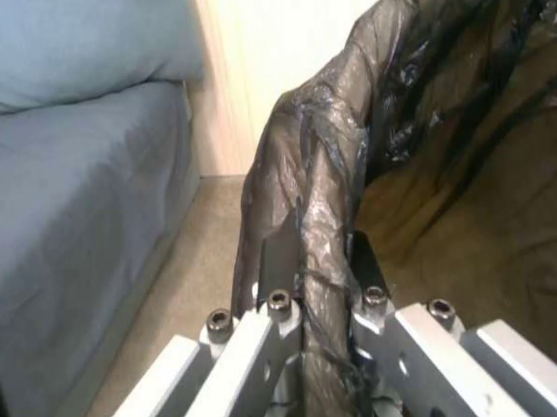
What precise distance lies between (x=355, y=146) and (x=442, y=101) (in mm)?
89

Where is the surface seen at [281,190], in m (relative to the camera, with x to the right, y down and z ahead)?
(0.001, -0.006, 0.139)

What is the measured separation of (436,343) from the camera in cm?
7.6

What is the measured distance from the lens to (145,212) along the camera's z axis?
652 mm

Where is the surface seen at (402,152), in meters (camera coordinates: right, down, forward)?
(0.074, -0.025, 0.183)

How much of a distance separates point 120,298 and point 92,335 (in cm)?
8.0

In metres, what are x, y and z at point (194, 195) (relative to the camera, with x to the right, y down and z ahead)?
(-0.264, -0.030, 0.961)

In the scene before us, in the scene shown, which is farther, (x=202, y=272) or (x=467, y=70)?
(x=202, y=272)

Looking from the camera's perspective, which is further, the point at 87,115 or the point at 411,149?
the point at 87,115

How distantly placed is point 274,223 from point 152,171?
61.7 cm

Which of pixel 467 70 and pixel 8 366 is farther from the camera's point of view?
pixel 8 366

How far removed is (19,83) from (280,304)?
860mm

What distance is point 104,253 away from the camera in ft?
1.768

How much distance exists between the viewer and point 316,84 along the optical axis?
0.135m

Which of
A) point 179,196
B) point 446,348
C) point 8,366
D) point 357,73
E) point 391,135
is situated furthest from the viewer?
point 179,196

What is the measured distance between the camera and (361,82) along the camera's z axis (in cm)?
12.7

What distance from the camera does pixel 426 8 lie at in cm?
14.0

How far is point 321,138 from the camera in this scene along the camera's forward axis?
0.121 m

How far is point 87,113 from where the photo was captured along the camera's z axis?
671mm

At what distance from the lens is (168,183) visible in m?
0.737

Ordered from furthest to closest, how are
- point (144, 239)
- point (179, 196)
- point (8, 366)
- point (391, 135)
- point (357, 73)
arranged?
1. point (179, 196)
2. point (144, 239)
3. point (8, 366)
4. point (391, 135)
5. point (357, 73)
